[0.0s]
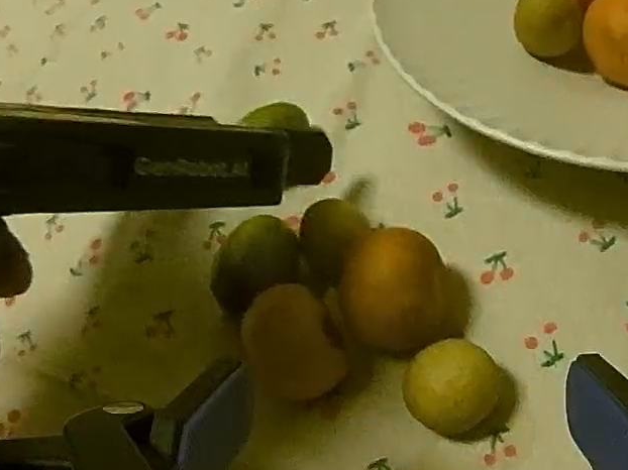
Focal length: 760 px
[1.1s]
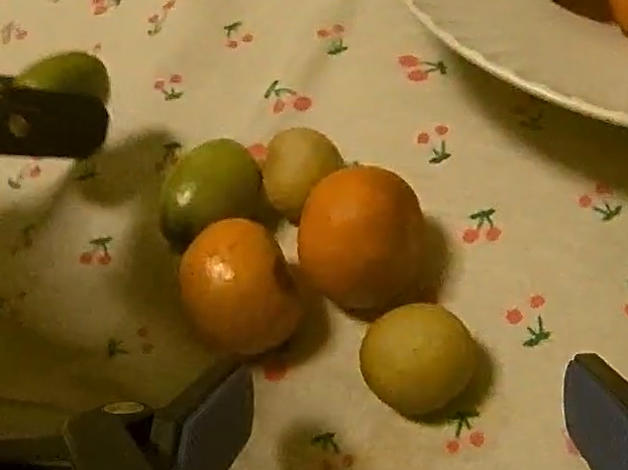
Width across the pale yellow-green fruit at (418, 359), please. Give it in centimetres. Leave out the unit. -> 2.7
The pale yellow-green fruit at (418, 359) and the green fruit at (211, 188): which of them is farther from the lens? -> green fruit
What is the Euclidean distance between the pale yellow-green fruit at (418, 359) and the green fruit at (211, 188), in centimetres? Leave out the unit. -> 7.9
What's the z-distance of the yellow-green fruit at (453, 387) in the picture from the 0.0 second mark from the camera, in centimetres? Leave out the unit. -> 19.9
